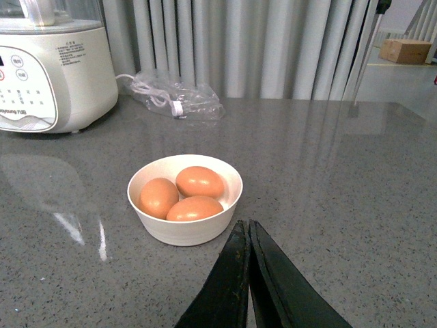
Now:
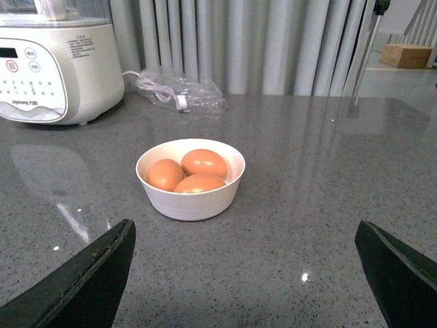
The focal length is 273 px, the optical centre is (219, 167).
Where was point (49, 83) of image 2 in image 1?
[38, 92]
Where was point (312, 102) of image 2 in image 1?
[311, 107]
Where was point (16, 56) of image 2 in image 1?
[2, 64]
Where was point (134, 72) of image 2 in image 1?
[128, 75]
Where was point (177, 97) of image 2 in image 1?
[173, 103]
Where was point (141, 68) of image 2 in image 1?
[135, 70]
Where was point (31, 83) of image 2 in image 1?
[18, 91]
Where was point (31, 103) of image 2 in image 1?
[20, 112]
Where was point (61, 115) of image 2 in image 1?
[51, 124]
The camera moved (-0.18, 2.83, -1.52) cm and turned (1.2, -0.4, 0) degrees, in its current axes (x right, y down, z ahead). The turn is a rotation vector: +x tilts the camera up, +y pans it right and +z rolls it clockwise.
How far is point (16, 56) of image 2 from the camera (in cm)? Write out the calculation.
Same point in image 1: (2, 64)
Lens distortion: small
With the camera's turn undone = (2, 64) rotated by (-1.2, 0.4, 0) degrees = (7, 71)
Shift in y = 71 - 56 = 15 px
Pixels from centre = 71 - 167 = -96 px
Depth = (focal length · move down - pixels from centre · move ahead) / shift = (273 · 2.83 - (-96) · (-1.52)) / 15 = (772.59 - 145.92) / 15 = 626.67 / 15 = 41.8 cm
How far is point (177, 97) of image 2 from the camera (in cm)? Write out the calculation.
Same point in image 1: (173, 103)
Lens distortion: small
With the camera's turn undone = (173, 103) rotated by (-1.2, 0.4, 0) degrees = (175, 109)
Shift in y = 109 - 97 = 12 px
Pixels from centre = 109 - 167 = -58 px
Depth = (focal length · move down - pixels from centre · move ahead) / shift = (273 · 2.83 - (-58) · (-1.52)) / 12 = (772.59 - 88.16) / 12 = 684.43 / 12 = 57.0 cm
